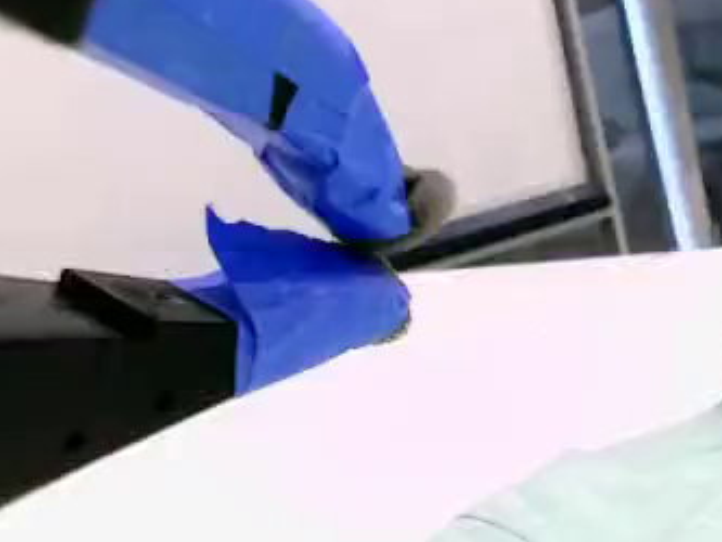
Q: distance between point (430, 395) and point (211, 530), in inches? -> 5.0 inches
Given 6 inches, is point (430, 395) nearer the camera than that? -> no
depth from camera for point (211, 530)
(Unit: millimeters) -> 289 millimeters
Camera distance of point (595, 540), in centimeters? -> 19.9 centimeters
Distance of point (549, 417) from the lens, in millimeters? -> 310 millimeters
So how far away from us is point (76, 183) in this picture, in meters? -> 0.715 meters
